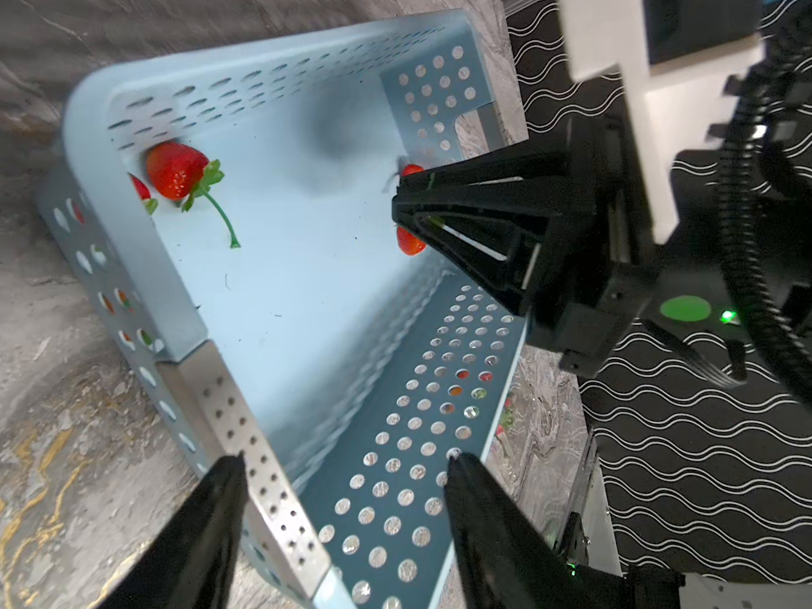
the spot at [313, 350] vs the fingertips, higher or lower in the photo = higher
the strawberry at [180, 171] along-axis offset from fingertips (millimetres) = 113
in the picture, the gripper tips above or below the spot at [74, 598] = above
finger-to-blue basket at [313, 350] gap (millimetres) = 152
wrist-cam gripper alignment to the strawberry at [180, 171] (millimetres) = left by 76 and up by 36
